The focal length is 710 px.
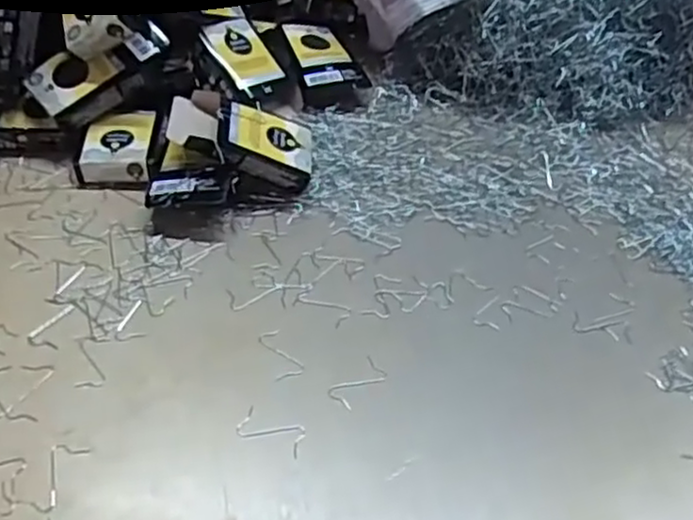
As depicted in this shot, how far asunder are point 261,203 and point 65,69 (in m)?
0.17

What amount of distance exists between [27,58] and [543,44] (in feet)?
1.28

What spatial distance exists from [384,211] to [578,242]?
0.442 ft

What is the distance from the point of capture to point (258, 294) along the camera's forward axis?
43.8 centimetres

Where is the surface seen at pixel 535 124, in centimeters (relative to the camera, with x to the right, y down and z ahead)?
(15.2, -10.9, 57.1)

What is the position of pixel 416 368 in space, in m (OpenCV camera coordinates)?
(0.040, 0.062, 0.406)

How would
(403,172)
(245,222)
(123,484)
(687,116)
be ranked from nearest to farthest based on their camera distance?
(123,484), (245,222), (403,172), (687,116)

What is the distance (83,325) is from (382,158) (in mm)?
248

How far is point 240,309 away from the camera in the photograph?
428mm

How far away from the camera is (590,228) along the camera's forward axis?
499mm

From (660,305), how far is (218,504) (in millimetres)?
296

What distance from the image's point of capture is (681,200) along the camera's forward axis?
0.53m

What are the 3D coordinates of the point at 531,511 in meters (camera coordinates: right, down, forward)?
(0.091, 0.124, 0.350)

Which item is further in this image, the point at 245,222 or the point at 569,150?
the point at 569,150

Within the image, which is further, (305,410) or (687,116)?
(687,116)

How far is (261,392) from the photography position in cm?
38.7

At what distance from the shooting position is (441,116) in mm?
583

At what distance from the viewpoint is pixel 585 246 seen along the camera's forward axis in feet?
1.58

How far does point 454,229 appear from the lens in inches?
19.36

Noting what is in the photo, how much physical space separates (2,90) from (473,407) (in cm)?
38.2

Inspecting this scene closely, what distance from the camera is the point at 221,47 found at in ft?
1.77

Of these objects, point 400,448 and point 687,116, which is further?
point 687,116

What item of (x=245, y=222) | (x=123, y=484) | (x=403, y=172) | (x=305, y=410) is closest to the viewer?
(x=123, y=484)
